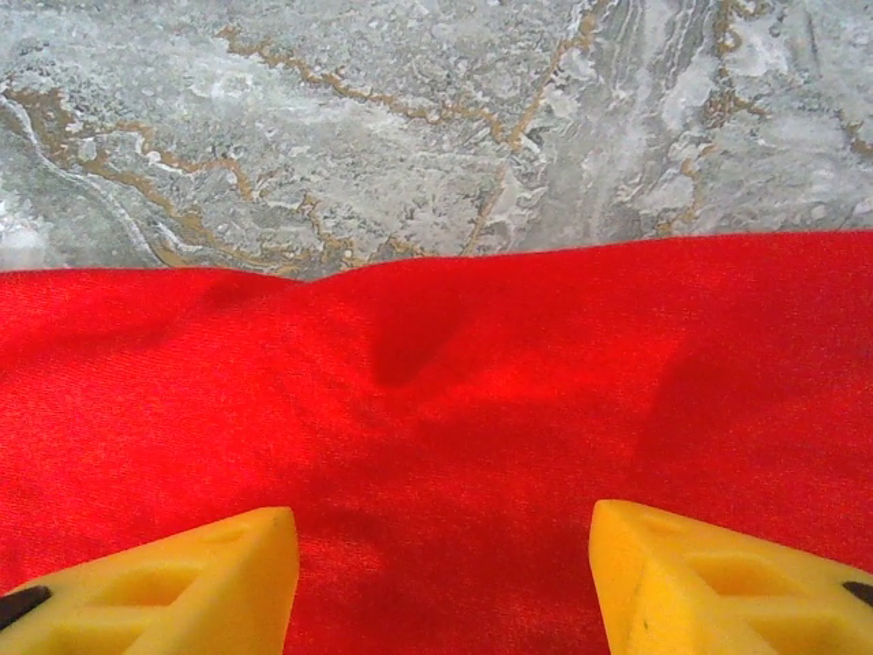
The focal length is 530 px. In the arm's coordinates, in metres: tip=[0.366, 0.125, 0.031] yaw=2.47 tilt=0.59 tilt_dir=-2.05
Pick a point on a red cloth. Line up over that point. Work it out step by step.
Red cloth: pixel (441, 412)
Going straight down, the gripper lands at: (449, 518)
Offset right in the image ≈ -0.001 m
Offset up in the image ≈ 0.021 m
Image right, in the arm's axes = (cos(yaw), sin(yaw)) = (cos(2.47), sin(2.47)) = (-0.783, 0.622)
Image up, in the arm's axes = (-sin(yaw), cos(yaw)) = (-0.622, -0.783)
Move = offset right × image right + offset up × image up = -0.001 × (-0.783, 0.622) + 0.021 × (-0.622, -0.783) = (-0.012, -0.017) m
New position = tip + move = (0.366, 0.125) + (-0.012, -0.017) = (0.354, 0.108) m
Distance to move = √((-0.012)² + (-0.017)²) = 0.021 m
Lined up to begin with (within 0.02 m)? 0.021 ≥ 0.02, so no
